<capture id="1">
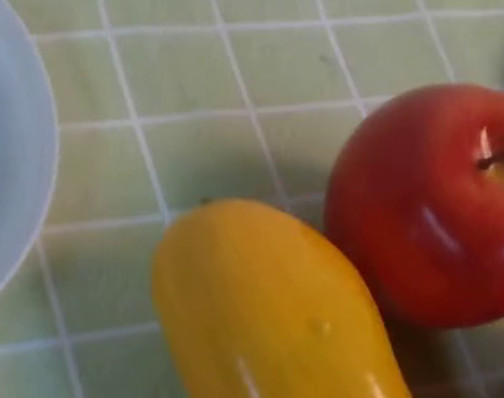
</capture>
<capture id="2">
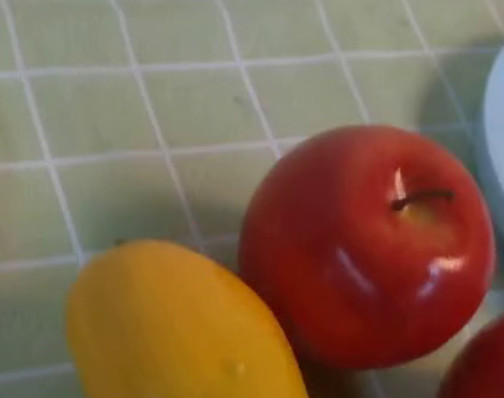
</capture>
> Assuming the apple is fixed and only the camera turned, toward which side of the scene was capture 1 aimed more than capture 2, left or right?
Left.
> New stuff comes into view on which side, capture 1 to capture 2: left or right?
Right.
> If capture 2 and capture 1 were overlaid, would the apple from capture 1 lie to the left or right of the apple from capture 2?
Right.
